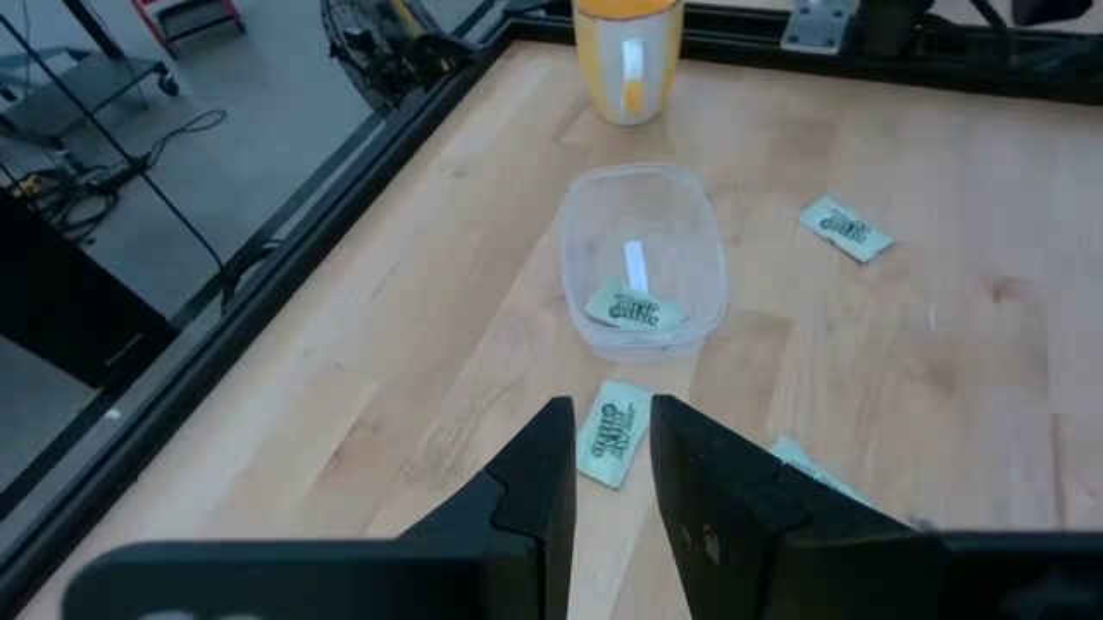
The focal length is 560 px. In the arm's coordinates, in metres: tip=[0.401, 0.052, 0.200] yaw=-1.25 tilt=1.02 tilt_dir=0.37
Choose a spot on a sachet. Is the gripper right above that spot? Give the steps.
Sachet: at (612, 433)
Going straight down, the gripper lands at: (612, 616)
Gap right in the image ≈ 0.006 m
Gap up in the image ≈ 0.094 m
Image right, in the arm's axes = (cos(yaw), sin(yaw)) = (cos(-1.25), sin(-1.25)) = (0.315, -0.949)
Image up, in the arm's axes = (-sin(yaw), cos(yaw)) = (0.949, 0.315)
Move = gap right × image right + gap up × image up = 0.006 × (0.315, -0.949) + 0.094 × (0.949, 0.315) = (0.091, 0.024) m
Goal = tip + move = (0.401, 0.052) + (0.091, 0.024) = (0.492, 0.076) m
Length of the move = √(0.091² + 0.024²) = 0.094 m
Lined up (within 0.02 m)? 0.094 ≥ 0.02, so no
